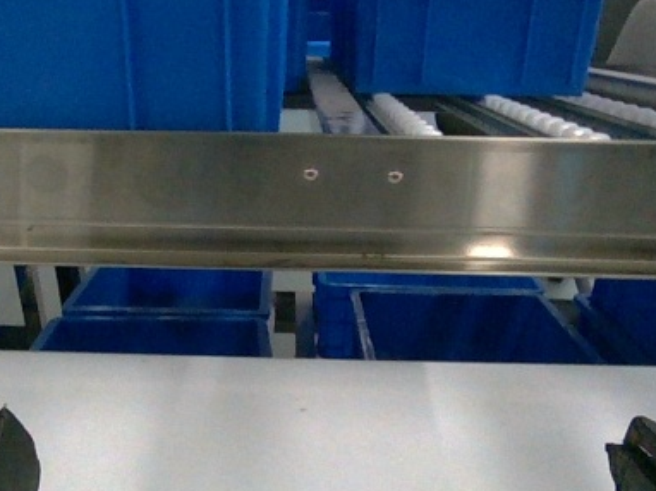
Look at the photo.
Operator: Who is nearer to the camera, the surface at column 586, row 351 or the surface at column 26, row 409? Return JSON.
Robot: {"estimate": "surface at column 26, row 409"}
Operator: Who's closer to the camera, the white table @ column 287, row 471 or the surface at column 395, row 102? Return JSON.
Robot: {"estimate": "white table @ column 287, row 471"}
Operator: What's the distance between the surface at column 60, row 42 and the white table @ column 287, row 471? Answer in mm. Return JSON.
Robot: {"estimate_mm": 322}
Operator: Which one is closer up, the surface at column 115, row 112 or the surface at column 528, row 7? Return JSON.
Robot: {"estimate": "surface at column 115, row 112"}
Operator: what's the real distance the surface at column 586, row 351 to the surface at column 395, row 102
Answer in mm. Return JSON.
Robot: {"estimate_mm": 475}
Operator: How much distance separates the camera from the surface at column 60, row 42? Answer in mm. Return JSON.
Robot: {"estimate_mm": 454}
